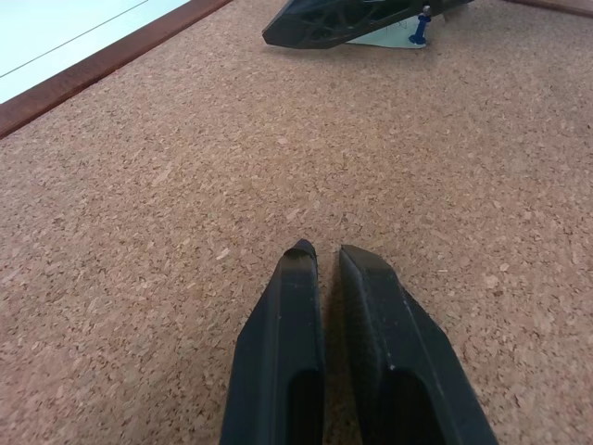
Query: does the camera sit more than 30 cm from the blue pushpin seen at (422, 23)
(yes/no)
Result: no
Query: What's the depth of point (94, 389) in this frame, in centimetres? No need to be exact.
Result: 9 cm
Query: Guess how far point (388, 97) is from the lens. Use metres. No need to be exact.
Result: 0.16 m
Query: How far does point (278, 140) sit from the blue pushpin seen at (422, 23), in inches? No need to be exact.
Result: 4 in
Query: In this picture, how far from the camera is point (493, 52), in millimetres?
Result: 178 mm
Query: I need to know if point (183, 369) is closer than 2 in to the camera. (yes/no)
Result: no
